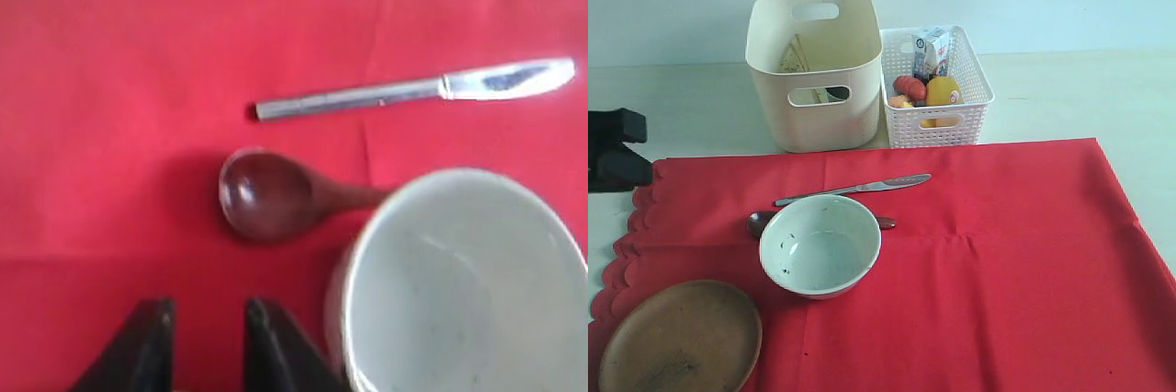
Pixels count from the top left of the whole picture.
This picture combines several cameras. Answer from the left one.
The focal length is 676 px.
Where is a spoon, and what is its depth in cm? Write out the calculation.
Location: (266, 196)
Edges: (289, 238), (311, 167)
Size in pixels = sqrt((311 - 289)**2 + (238 - 167)**2) = 74 px
True size ~ 3.5 cm
Distance = focal length * true size / size in pixels = 676 * 3.5 / 74 = 32.0 cm
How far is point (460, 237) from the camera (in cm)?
30.7
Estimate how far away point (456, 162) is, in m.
0.35
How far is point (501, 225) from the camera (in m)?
0.29
